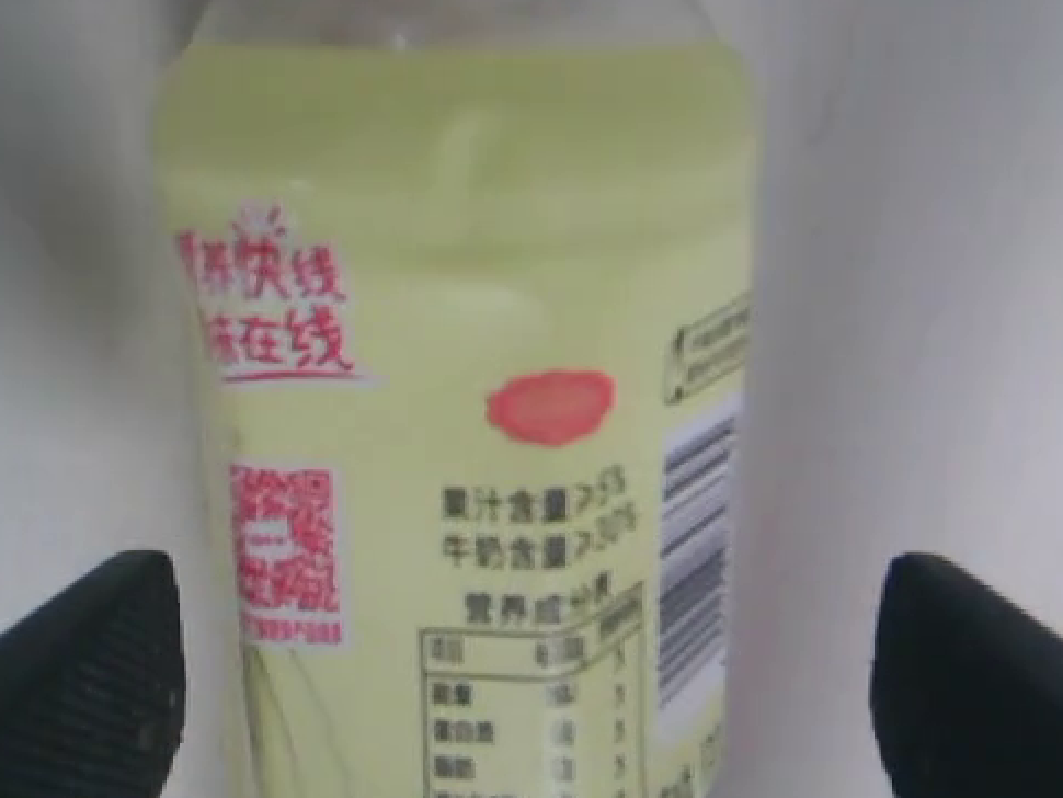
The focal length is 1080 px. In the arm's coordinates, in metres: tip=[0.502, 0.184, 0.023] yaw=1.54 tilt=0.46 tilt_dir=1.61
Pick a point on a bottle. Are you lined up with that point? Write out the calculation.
Bottle: at (465, 461)
Where the gripper would land: (521, 620)
Offset right in the image ≈ -0.012 m
Offset up in the image ≈ 0.027 m
Image right, in the arm's axes = (cos(yaw), sin(yaw)) = (cos(1.54), sin(1.54)) = (0.031, 1.000)
Image up, in the arm's axes = (-sin(yaw), cos(yaw)) = (-1.000, 0.031)
Move = offset right × image right + offset up × image up = -0.012 × (0.031, 1.000) + 0.027 × (-1.000, 0.031) = (-0.027, -0.011) m
New position = tip + move = (0.502, 0.184) + (-0.027, -0.011) = (0.475, 0.173) m
Distance to move = √((-0.027)² + (-0.011)²) = 0.029 m
Lined up (within 0.02 m)? 0.029 ≥ 0.02, so no
